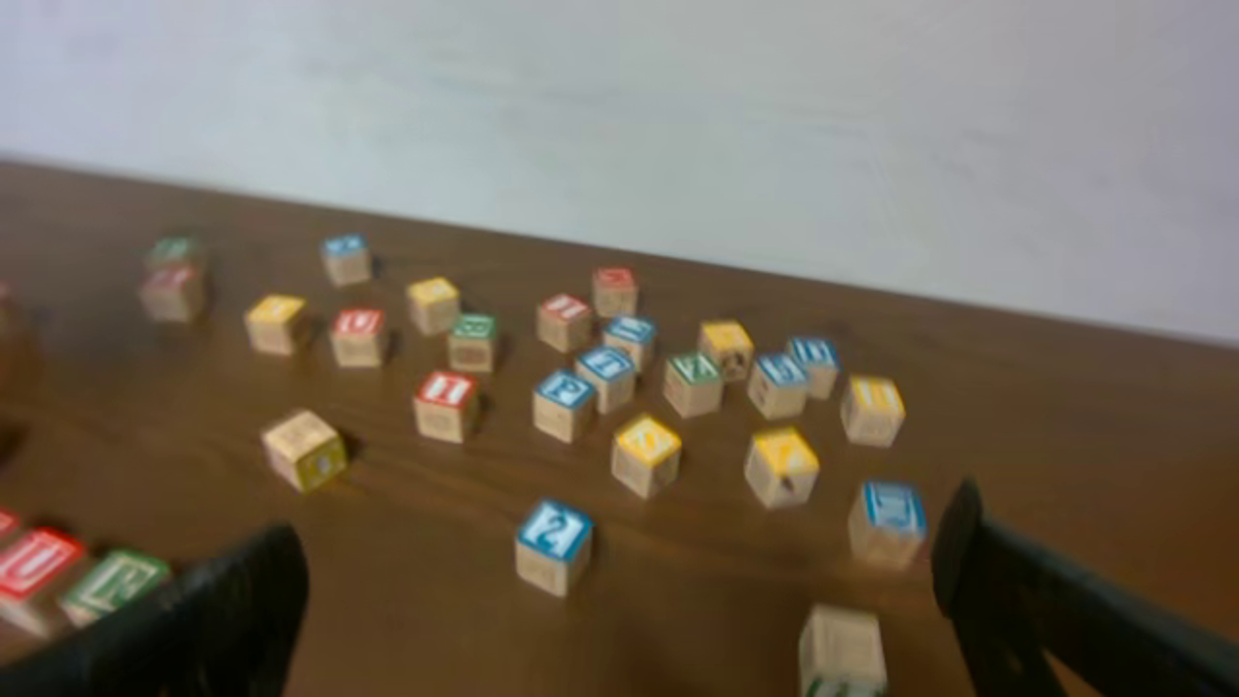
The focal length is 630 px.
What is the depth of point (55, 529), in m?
0.336
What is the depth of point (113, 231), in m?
0.599
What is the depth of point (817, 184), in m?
0.557
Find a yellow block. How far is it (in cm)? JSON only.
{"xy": [785, 452], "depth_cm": 37.3}
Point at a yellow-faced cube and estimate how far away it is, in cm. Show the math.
Position in the image: (872, 403)
Opposite edges: (869, 443), (877, 378)
Apparent size = sqrt((877 - 869)^2 + (443 - 378)^2) = 65 px
Actual size ≈ 4.5 cm
Depth = focal length * actual size / apparent size = 630 * 4.5 / 65 = 43.6 cm
